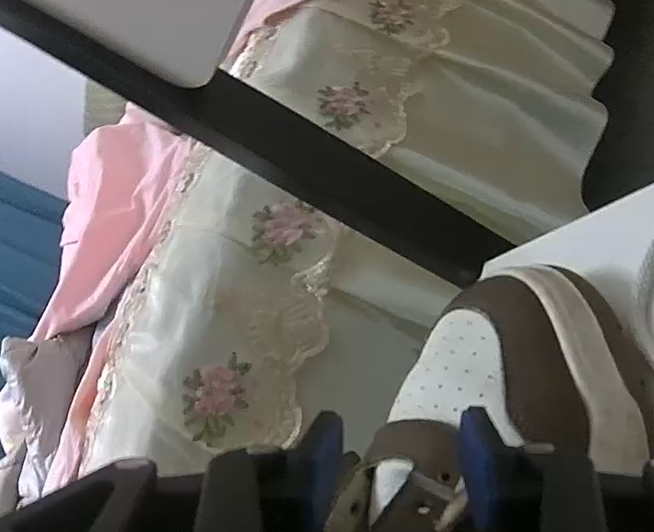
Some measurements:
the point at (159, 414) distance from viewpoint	17.5 inches
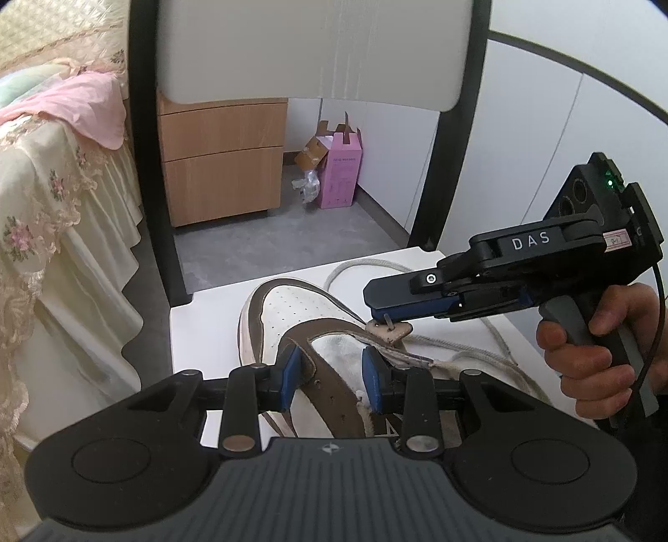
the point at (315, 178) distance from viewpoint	42.2 inches
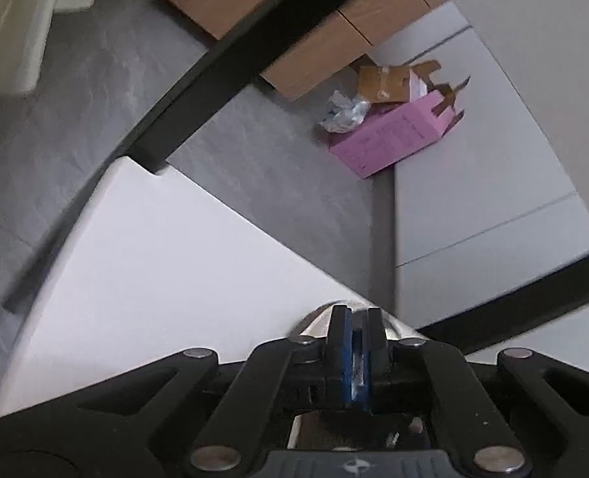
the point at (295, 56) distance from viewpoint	37.5 inches
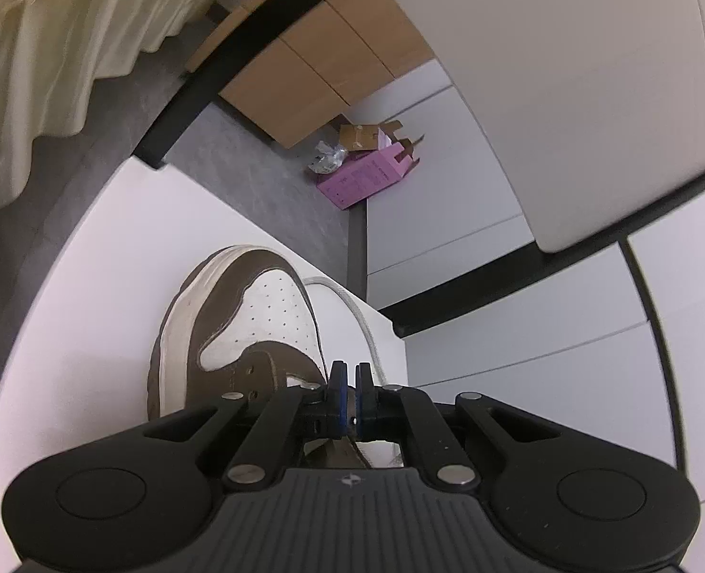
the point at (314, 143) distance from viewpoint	46.2 inches
